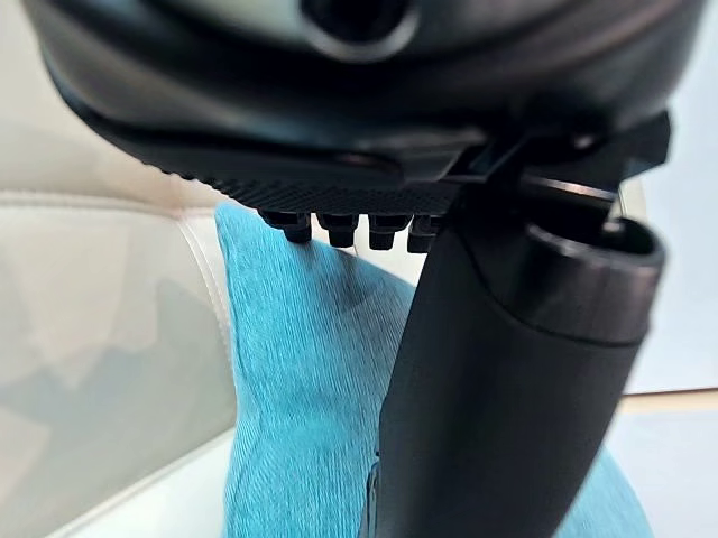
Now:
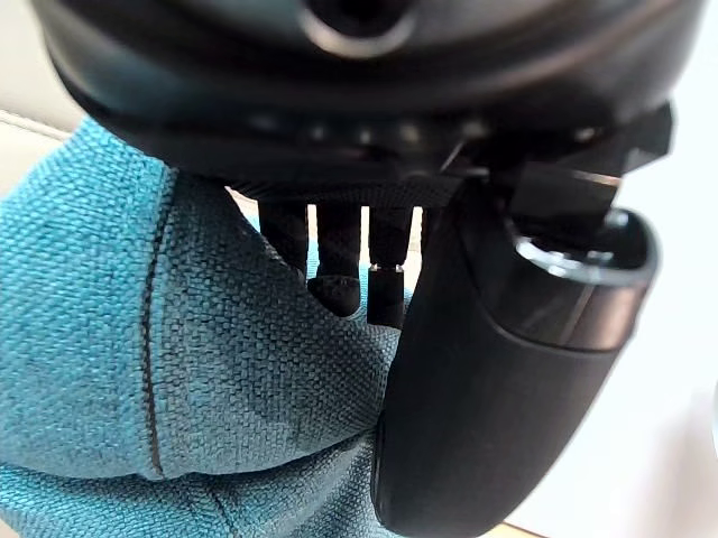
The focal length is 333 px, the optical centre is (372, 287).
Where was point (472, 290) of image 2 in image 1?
on the gripper
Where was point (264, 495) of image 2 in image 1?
out of view
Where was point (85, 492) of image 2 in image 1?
out of view
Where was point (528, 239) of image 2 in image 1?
moved
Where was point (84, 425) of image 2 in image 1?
out of view
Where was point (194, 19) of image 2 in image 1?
on the gripper
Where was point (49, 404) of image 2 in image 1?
out of view
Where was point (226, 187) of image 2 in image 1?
on the gripper
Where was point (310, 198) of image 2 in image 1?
on the gripper
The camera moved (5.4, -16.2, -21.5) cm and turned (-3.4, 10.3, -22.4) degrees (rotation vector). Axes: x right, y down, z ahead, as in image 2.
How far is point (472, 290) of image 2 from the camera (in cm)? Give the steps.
Match in image 1: it moves with the camera, so can't triangulate
Estimated depth: about 5.0 cm
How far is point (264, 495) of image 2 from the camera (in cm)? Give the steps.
Match in image 1: out of view, so can't triangulate
Estimated depth: about 7.9 cm
